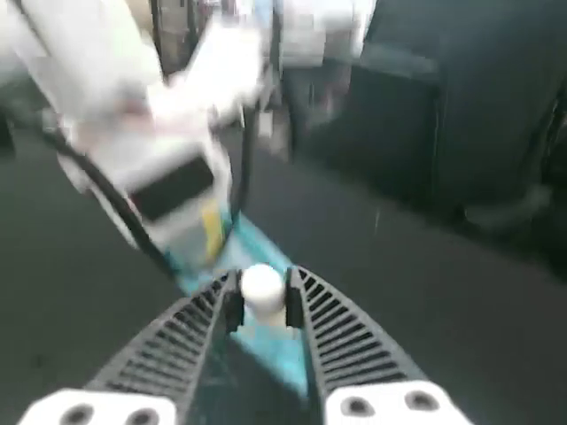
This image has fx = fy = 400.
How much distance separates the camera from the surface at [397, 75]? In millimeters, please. 622 mm
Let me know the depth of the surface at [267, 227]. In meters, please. 0.468 m
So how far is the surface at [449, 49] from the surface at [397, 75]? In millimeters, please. 80 mm
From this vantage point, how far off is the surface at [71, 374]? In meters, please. 0.314 m
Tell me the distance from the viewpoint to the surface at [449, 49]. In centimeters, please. 59.5 cm
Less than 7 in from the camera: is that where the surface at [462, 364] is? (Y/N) N
